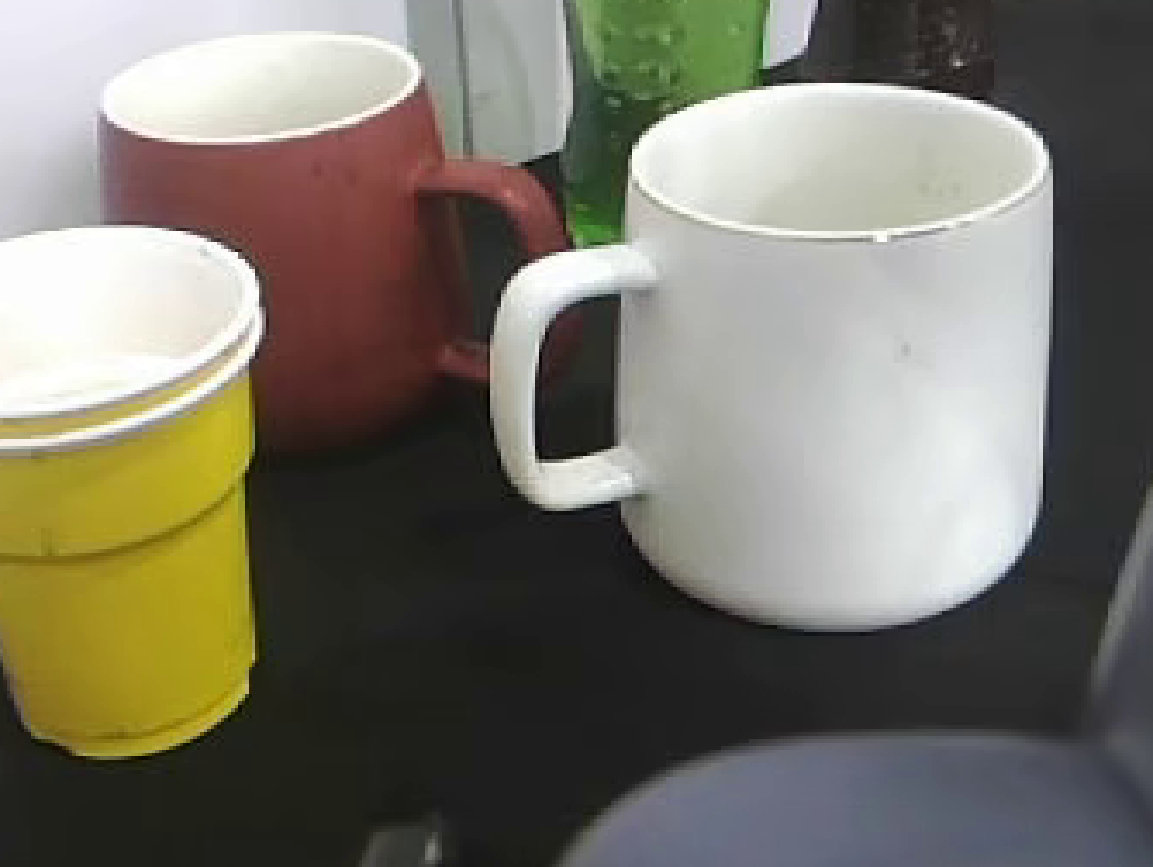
Teleop here, how wide is the cup at (830, 271) so I can set the jaws? Answer in a sentence.
Answer:
The physical width of the cup at (830, 271) comes out to 10.8 centimetres.
